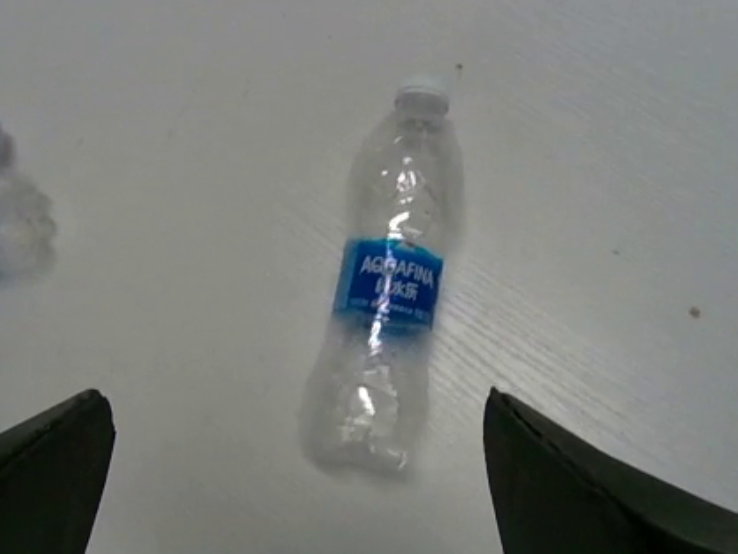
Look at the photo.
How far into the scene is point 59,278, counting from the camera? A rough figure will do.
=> 450 millimetres
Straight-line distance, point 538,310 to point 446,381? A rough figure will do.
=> 68 millimetres
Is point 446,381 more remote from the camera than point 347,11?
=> No
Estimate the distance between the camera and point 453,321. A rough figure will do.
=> 419 millimetres
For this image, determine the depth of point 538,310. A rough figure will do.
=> 415 millimetres
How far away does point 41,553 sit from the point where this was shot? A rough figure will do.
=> 106 millimetres
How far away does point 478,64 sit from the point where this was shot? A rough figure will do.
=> 456 millimetres
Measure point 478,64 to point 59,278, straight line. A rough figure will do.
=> 307 millimetres
